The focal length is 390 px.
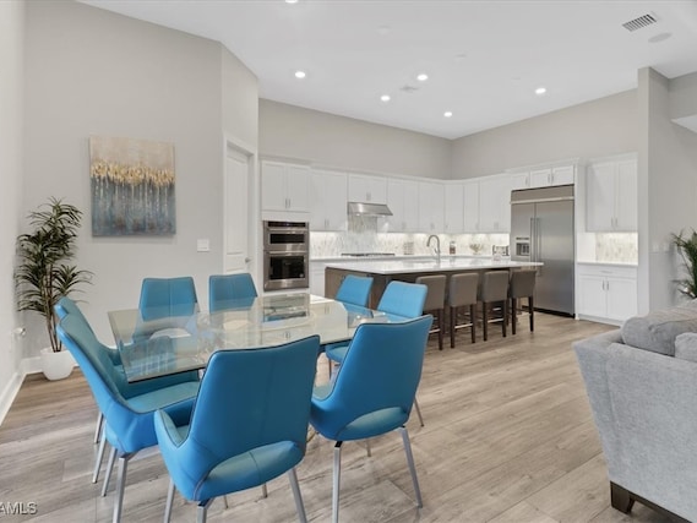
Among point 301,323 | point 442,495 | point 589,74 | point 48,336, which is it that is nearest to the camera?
point 442,495

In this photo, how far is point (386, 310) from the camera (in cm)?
299

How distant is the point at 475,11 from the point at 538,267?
4276mm

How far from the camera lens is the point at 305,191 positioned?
6430mm

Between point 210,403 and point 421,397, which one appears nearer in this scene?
point 210,403

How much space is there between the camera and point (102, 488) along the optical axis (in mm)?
2004

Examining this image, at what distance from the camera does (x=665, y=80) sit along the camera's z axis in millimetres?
5376

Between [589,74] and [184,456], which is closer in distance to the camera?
[184,456]

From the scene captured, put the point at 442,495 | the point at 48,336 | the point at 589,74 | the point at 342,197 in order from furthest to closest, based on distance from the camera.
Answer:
the point at 342,197 > the point at 589,74 > the point at 48,336 > the point at 442,495

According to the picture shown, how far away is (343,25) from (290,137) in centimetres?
271

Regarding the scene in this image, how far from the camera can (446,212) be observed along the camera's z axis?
8407 millimetres

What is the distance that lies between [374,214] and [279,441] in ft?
20.1

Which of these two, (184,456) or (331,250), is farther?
(331,250)

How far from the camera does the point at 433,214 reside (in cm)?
824

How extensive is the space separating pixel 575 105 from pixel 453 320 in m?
4.60

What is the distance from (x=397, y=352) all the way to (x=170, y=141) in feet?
12.0

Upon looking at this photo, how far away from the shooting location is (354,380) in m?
1.61

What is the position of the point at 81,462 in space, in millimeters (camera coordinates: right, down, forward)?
(-1536, 1155, 2241)

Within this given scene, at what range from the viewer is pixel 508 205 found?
7.25 meters

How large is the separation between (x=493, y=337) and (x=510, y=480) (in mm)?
3221

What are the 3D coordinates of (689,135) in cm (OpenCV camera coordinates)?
(497, -184, 579)

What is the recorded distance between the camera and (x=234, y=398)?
3.96 ft

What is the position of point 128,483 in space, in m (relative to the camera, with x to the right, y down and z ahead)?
(-1.16, 1.17, 2.05)
